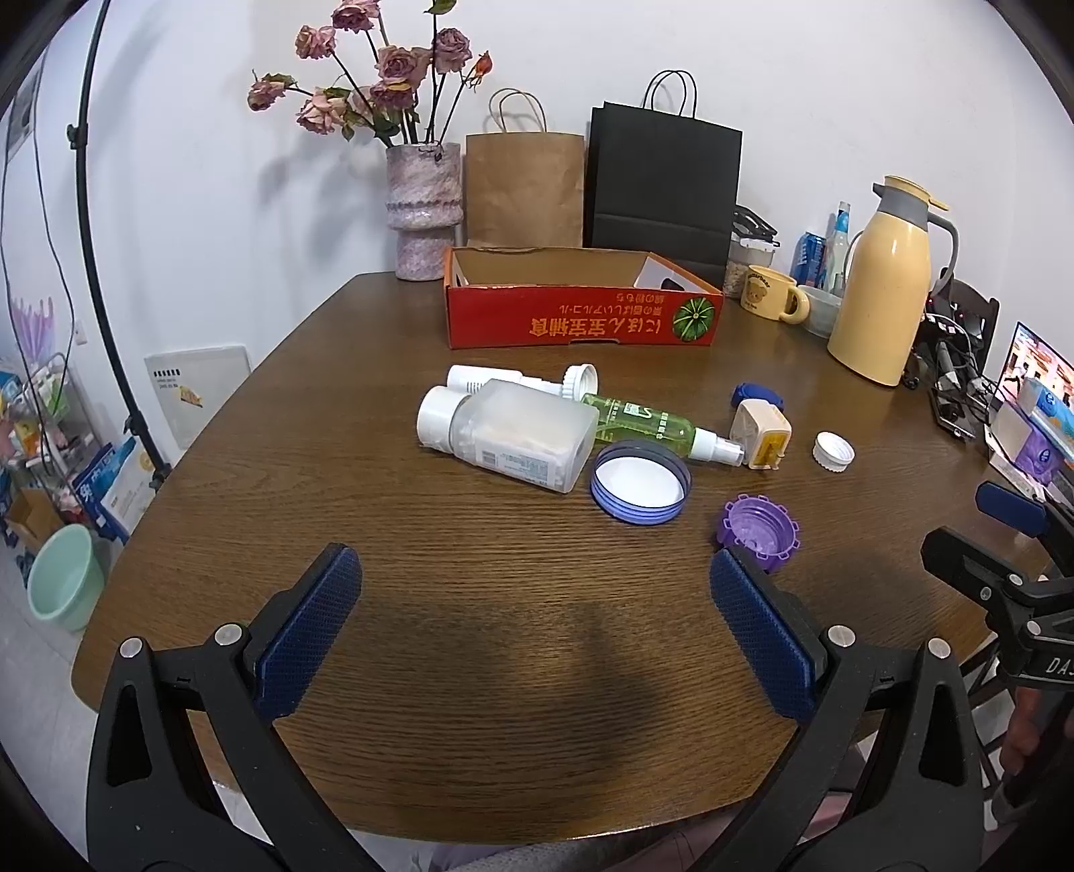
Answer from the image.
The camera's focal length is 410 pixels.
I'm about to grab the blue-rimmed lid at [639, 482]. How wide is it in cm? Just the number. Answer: 6.8
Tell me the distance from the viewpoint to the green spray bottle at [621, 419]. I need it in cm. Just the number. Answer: 28.7
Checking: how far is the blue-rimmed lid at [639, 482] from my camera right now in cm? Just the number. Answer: 26.9
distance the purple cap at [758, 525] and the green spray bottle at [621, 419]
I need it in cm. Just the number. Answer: 12.0
